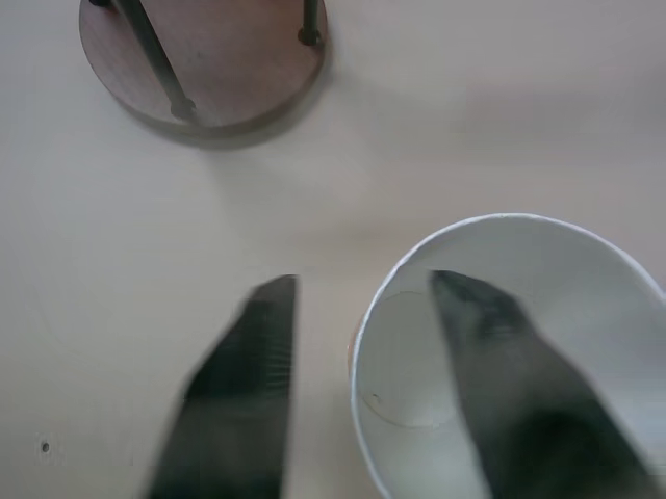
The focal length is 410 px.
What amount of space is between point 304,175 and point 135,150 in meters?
0.073

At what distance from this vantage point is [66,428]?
0.151 m

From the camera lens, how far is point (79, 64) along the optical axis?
0.180m

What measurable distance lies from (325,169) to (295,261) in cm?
4.4

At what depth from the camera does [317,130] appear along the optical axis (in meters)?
0.185

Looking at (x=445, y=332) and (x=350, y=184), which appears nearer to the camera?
(x=445, y=332)

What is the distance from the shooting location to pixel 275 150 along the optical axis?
0.182 meters

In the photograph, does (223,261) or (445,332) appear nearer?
(445,332)

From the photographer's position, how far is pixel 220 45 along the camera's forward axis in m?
0.185

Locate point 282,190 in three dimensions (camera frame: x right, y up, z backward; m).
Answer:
(-0.019, 0.026, -0.178)

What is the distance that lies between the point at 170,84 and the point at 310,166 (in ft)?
0.212

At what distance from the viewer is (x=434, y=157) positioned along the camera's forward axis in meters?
0.188

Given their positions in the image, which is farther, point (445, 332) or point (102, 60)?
point (102, 60)

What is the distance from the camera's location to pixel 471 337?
0.247 feet

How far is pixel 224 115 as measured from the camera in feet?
0.575

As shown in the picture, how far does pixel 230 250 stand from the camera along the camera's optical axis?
17.0 centimetres

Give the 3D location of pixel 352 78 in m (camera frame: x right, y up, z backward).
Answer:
(0.012, 0.080, -0.192)

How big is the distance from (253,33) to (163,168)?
0.075m

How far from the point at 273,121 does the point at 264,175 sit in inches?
1.02

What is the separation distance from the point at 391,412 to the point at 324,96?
5.49 inches

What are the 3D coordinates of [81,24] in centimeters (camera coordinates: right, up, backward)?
(-10.7, 9.9, -17.7)
